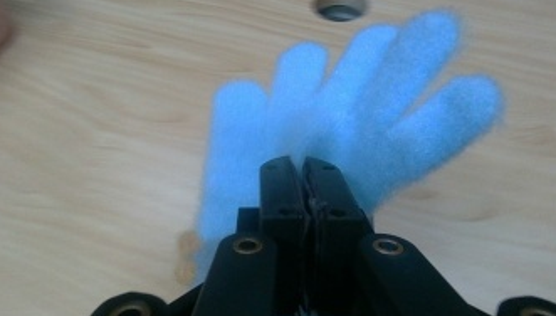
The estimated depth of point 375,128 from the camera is 140 mm.
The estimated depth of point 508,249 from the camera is 204 mm.
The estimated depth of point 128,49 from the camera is 318 mm.
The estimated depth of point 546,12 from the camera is 315 mm.
